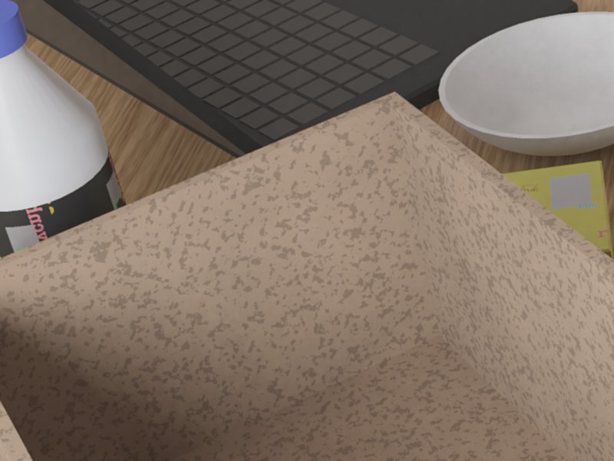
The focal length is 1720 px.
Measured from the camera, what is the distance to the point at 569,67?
2.972 ft

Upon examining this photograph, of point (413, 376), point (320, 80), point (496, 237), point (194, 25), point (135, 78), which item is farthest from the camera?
point (194, 25)

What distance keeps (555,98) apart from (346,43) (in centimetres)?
14.2

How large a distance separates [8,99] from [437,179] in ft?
0.573

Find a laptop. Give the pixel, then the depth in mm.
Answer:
[271, 54], 983 mm

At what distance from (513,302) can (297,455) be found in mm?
116

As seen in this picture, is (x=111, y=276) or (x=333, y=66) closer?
(x=111, y=276)

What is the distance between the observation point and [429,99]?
3.016 feet

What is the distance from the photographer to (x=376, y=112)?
0.683 m

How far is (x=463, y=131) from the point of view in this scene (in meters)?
0.891

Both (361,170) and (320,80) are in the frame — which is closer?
(361,170)

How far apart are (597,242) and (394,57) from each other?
0.249 m

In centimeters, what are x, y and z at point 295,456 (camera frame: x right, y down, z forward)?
(-0.5, 9.1, 69.8)

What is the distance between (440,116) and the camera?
2.984ft

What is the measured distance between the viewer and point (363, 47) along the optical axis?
96.7cm

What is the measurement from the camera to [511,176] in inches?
31.27

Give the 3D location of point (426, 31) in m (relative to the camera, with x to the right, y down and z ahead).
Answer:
(0.067, -0.112, 0.969)

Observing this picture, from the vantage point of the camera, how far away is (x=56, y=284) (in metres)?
0.655
